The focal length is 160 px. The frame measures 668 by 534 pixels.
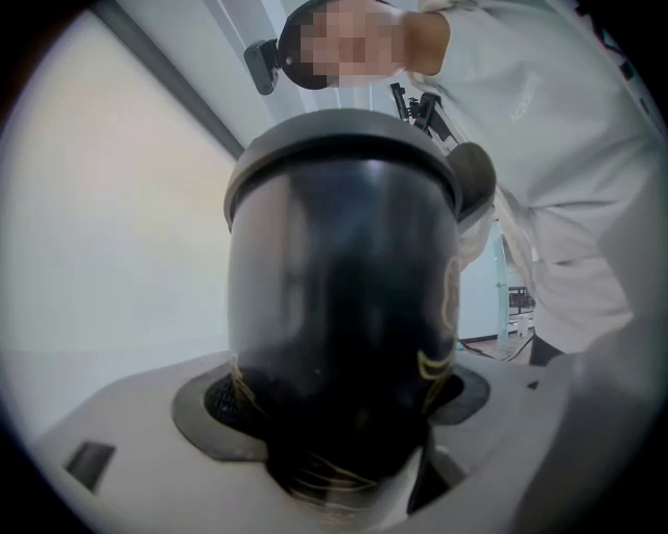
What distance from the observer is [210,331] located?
70.2cm

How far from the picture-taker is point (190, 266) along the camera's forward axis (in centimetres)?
61.7

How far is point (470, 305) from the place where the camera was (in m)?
1.387

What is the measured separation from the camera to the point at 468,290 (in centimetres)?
142.2

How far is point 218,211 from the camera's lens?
0.785 metres

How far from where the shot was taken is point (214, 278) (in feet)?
2.511

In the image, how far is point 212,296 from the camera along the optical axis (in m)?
0.743

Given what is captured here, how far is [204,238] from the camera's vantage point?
27.43 inches

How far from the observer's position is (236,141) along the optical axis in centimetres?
78.1
